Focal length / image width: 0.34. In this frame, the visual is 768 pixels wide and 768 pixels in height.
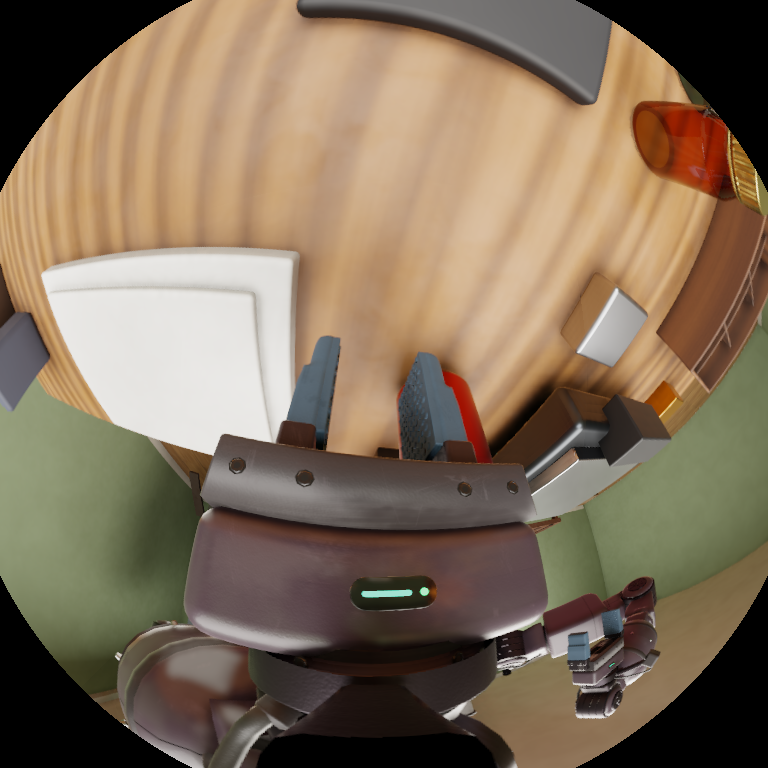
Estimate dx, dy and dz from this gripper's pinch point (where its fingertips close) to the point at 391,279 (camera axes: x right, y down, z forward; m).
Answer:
(0.010, -0.056, 0.013)

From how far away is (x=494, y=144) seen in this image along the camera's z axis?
8.4 centimetres

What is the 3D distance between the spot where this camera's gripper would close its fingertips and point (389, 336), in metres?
0.051

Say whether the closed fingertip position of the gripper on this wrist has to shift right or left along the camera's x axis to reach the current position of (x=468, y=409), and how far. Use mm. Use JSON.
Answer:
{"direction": "right", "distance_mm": 60}

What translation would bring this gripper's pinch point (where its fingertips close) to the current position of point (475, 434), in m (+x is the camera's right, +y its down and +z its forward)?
(0.060, 0.036, 0.015)

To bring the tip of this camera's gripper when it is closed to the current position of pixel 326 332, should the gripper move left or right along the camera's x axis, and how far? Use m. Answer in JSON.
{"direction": "left", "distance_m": 0.033}

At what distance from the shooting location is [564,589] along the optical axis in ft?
8.595

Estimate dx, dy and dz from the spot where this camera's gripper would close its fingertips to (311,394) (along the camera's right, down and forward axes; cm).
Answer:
(-1.9, 0.9, -4.5)

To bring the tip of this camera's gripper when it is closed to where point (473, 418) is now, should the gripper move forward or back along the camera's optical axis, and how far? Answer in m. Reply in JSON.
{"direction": "forward", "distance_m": 0.025}

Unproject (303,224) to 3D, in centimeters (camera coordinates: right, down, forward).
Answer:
(-4.4, -8.7, 11.8)

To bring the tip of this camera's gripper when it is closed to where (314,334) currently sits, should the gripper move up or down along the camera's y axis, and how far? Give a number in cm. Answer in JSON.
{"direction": "up", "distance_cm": 2.8}

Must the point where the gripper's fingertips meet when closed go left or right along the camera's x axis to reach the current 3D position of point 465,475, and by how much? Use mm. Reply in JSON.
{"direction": "right", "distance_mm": 29}

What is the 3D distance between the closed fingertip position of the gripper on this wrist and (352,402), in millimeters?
93

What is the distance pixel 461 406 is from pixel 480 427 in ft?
0.061

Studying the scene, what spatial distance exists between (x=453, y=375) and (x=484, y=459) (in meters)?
0.067

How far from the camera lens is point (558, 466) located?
0.565ft

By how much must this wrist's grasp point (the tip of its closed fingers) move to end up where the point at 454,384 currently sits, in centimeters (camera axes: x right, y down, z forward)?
(5.4, 0.6, 4.2)

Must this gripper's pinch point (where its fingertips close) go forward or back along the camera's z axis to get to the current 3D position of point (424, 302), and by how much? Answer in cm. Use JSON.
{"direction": "forward", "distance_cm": 2.4}

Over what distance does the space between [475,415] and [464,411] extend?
0.011 metres

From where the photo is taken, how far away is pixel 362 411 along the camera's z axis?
22.8cm
